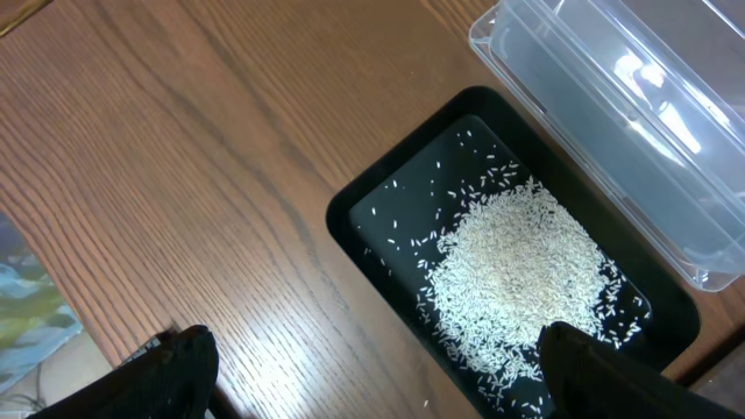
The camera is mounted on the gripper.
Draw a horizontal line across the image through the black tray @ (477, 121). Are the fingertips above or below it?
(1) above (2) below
(2)
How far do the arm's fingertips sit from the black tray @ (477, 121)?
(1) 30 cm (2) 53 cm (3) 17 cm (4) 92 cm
(1)
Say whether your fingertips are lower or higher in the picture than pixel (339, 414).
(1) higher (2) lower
(1)
